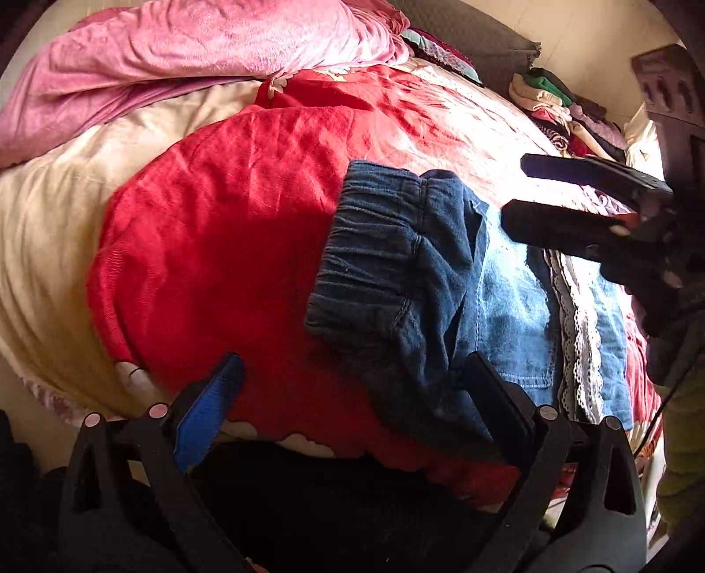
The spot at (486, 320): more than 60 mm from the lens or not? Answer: yes
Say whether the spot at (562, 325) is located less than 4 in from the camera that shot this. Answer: no
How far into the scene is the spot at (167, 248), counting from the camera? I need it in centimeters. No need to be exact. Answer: Approximately 12 cm.
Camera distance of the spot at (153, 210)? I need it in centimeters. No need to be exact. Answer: Estimated at 12 cm.
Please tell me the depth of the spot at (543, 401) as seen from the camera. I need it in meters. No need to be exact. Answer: I'd say 0.13 m.
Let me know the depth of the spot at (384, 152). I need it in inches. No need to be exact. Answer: It's 9 in away.
